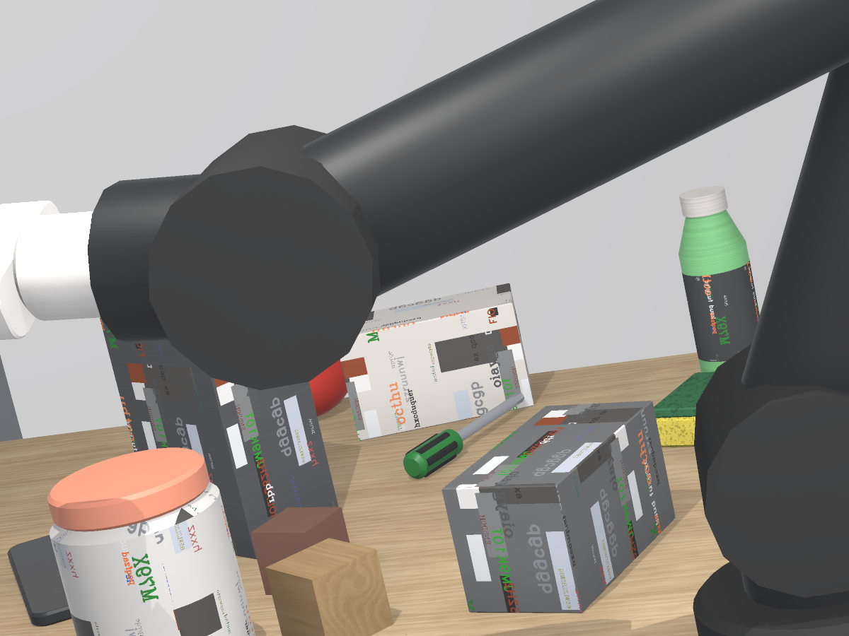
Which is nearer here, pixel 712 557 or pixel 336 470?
pixel 712 557

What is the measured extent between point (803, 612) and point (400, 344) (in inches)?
21.70

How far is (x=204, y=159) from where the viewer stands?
396.8cm

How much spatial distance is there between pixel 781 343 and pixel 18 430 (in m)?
2.091

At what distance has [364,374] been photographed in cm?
144.8

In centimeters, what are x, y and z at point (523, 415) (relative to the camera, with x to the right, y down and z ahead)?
(6.6, 6.5, 143.7)

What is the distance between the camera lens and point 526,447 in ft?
3.712

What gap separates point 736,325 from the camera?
1.398 m

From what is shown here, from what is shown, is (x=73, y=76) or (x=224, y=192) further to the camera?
(x=73, y=76)

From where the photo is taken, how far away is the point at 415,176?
855mm

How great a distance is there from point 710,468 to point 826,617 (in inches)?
3.37

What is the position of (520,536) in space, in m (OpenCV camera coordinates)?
(0.049, 0.111, 1.082)

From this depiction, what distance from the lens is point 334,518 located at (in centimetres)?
120.0

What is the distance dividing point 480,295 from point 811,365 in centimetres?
58.0

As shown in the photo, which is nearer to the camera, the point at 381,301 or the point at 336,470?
the point at 336,470

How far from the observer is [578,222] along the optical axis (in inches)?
164.20

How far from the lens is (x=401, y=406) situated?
1.453m
